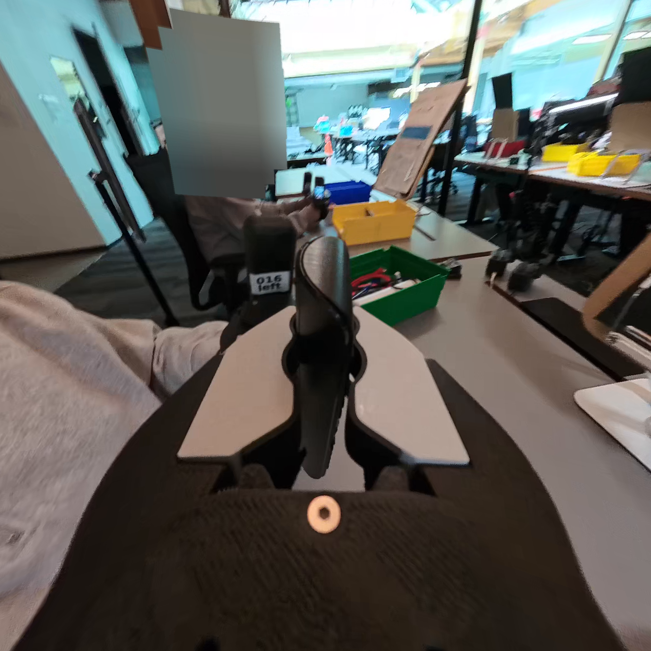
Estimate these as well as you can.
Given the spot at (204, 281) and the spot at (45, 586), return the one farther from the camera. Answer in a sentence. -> Of the pair the spot at (204, 281) and the spot at (45, 586), the one farther out is the spot at (204, 281).
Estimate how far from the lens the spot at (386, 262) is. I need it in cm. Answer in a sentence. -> The scene depth at the spot at (386, 262) is 80 centimeters.
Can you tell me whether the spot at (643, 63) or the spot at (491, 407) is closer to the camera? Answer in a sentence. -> In the comparison between the spot at (643, 63) and the spot at (491, 407), the closer to the camera is the spot at (491, 407).
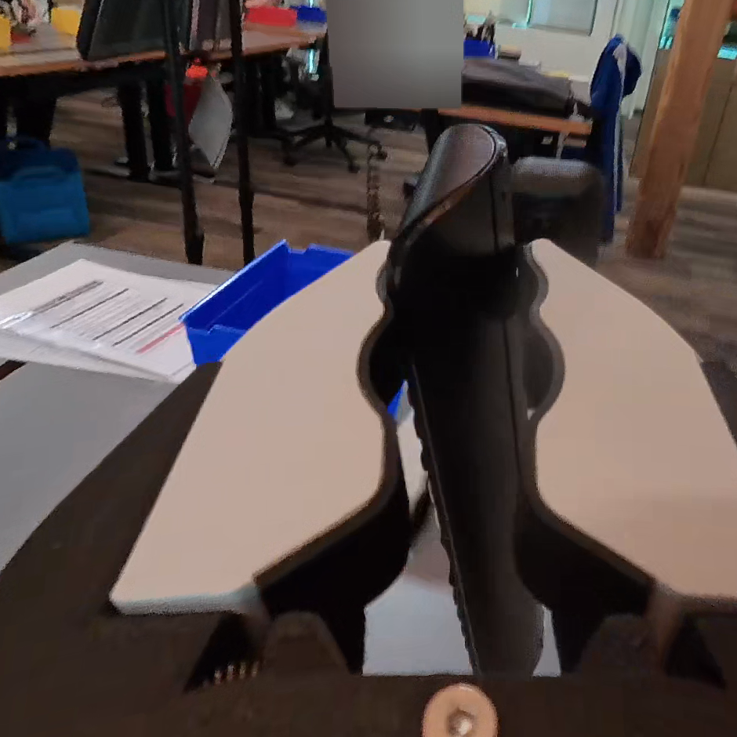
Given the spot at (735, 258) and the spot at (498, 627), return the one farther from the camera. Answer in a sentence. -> Of the pair the spot at (735, 258) and the spot at (498, 627), the one farther out is the spot at (735, 258).
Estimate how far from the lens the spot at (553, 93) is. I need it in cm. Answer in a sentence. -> The scene depth at the spot at (553, 93) is 164 centimeters.
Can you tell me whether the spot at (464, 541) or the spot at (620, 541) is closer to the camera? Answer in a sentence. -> In the comparison between the spot at (464, 541) and the spot at (620, 541), the closer to the camera is the spot at (620, 541).
